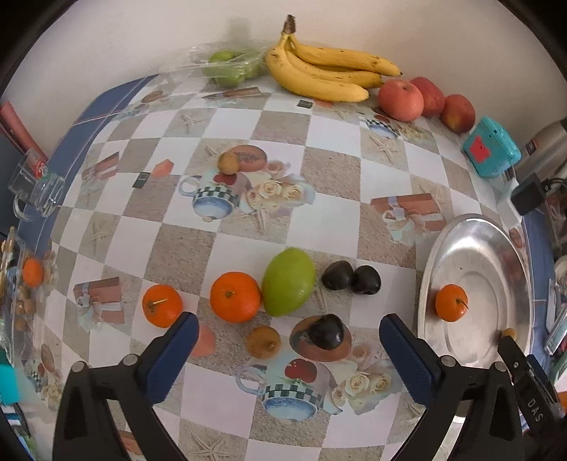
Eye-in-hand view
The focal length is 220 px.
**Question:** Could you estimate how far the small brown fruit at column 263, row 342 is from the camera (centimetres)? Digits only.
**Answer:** 15

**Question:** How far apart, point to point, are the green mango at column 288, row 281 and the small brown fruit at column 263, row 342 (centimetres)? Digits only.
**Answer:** 5

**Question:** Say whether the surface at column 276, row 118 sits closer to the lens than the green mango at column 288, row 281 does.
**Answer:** no

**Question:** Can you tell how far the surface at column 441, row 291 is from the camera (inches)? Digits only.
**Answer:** 7

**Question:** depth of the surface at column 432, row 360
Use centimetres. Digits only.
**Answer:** 6

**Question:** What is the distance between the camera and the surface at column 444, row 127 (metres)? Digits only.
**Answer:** 0.28

